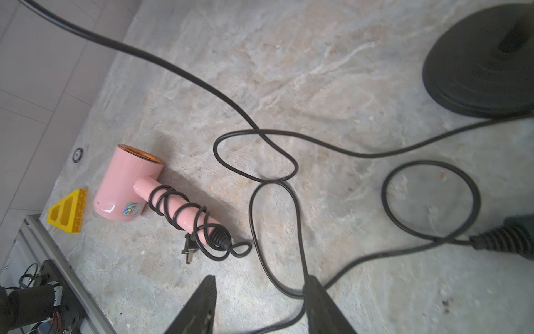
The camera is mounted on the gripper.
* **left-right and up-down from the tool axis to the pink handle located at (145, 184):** Left: 7.4 in, down: 2.4 in.
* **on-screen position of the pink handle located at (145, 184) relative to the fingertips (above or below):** Above.
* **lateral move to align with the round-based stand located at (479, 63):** Right: 8.9 in.
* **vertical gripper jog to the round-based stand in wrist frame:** Up: 3.9 in.
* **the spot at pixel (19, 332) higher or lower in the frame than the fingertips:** Lower.
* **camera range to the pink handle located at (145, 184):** 12.2 in.
